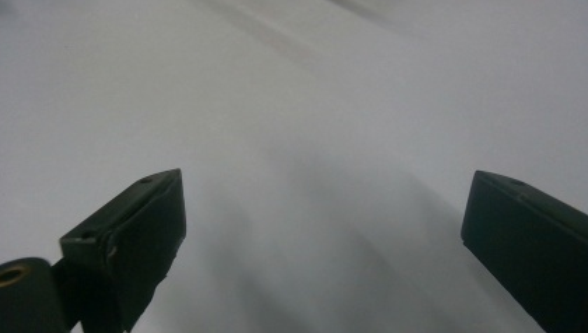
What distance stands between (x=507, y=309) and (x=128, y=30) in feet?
0.88

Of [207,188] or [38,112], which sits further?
[38,112]

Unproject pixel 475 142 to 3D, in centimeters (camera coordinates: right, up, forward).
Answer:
(9.2, 1.2, 15.4)

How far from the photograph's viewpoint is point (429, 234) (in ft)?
0.43

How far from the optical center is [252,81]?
0.598 ft

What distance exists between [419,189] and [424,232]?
0.069ft

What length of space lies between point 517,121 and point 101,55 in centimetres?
25.4

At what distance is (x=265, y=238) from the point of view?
0.430ft

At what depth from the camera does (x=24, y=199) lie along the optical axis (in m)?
0.14

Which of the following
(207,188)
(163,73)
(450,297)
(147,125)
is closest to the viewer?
(450,297)

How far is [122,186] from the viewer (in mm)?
146

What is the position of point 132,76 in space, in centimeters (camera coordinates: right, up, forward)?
(-10.1, 5.6, 18.8)

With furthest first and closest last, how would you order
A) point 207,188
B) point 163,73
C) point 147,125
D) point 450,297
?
point 163,73, point 147,125, point 207,188, point 450,297

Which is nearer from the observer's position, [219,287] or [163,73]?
[219,287]

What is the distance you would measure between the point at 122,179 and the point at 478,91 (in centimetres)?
19.7

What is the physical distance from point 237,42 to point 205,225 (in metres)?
0.13

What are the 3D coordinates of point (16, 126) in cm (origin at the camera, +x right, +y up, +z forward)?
(-15.7, 2.3, 16.9)

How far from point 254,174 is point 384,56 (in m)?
0.11

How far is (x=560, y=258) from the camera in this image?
2.56 inches

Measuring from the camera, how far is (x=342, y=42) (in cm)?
19.9

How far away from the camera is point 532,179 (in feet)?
0.47

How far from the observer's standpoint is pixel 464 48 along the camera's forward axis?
193 mm

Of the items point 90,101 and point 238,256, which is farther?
point 90,101
